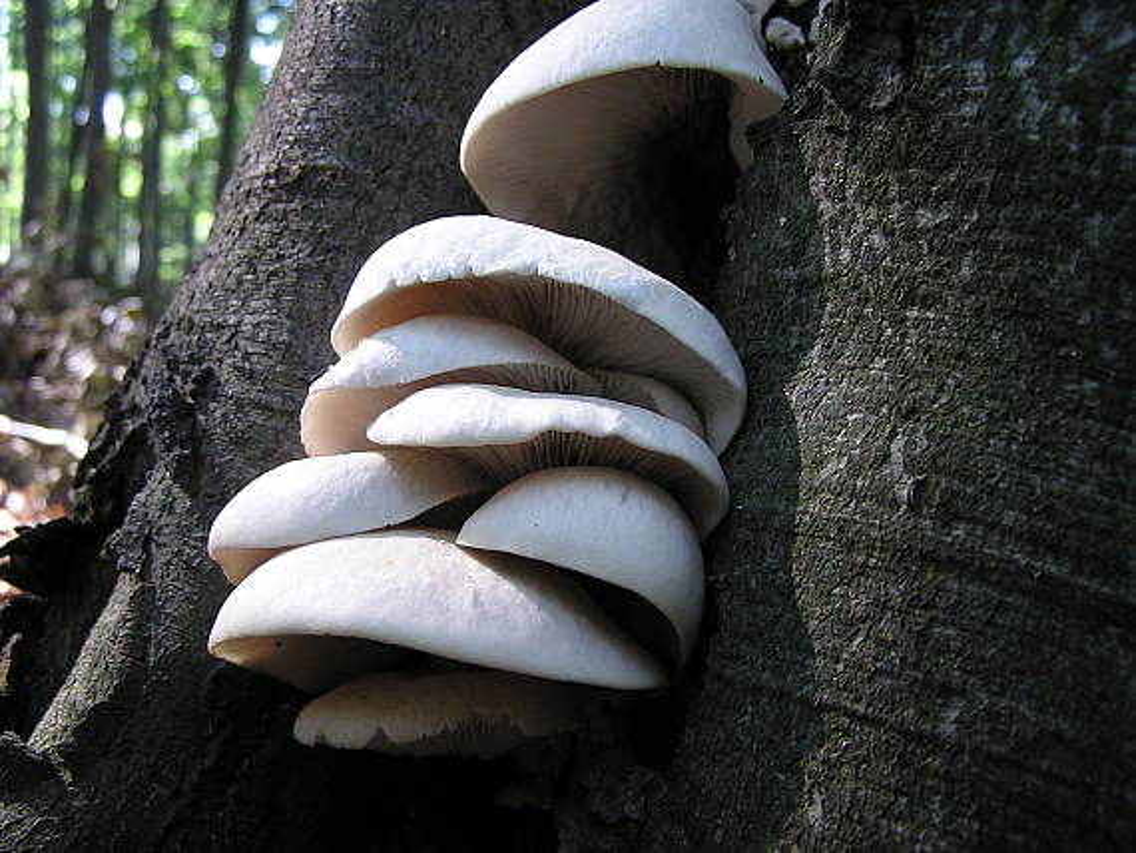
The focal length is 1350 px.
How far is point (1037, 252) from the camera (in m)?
0.281
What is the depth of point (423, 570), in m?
0.293
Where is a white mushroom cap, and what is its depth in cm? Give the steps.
Position in the image: (425, 612)
Edge pixels: (230, 596), (656, 664)
Size in pixels = sqrt((656 - 230)^2 + (664 - 596)^2) = 431 px
True size ≈ 9.3 cm
Distance from the camera = focal length * true size / size in pixels = 1350 * 9.3 / 431 = 29.1 cm
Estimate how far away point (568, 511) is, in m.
0.295
